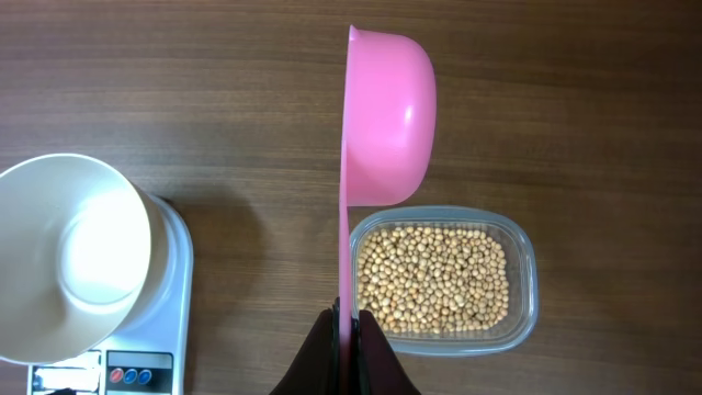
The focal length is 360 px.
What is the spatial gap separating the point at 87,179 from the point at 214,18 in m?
0.24

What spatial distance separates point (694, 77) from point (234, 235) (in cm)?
54.7

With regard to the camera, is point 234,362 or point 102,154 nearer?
point 234,362

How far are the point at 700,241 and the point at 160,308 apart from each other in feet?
1.81

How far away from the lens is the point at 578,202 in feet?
1.24

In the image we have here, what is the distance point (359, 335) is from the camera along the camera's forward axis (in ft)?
0.25

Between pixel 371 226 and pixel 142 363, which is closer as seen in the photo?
pixel 371 226

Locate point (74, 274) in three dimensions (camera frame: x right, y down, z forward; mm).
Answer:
(-268, 77, 345)

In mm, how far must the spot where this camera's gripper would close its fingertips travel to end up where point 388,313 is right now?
228

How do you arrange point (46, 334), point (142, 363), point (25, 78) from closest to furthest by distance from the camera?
point (46, 334) < point (142, 363) < point (25, 78)

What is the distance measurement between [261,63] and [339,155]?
0.15 meters

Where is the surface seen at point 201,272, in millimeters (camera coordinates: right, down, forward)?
(-155, 81, 377)

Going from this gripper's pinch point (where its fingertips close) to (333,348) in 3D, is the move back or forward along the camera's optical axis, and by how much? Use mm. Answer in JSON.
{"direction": "back", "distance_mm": 23}

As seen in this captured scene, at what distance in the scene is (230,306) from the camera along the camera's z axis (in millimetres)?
369

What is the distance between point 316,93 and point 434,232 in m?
0.21

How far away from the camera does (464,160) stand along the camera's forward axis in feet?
1.28

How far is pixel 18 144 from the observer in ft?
1.35

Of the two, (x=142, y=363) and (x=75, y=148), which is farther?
(x=75, y=148)

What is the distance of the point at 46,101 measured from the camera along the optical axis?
0.42m

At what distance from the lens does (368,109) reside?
11.3 cm

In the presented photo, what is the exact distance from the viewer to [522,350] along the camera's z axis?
352 mm

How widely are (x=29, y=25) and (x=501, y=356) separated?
2.213 feet

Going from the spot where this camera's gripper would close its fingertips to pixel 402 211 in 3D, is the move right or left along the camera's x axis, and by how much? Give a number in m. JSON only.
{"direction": "right", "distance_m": 0.048}

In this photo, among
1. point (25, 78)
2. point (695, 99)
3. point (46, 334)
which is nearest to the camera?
point (46, 334)

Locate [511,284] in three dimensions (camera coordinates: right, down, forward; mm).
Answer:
(148, 79, 319)

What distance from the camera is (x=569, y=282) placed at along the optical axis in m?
0.36

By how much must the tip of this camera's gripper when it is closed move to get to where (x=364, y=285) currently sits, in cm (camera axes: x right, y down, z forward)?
(1.5, 4.3, 21.8)
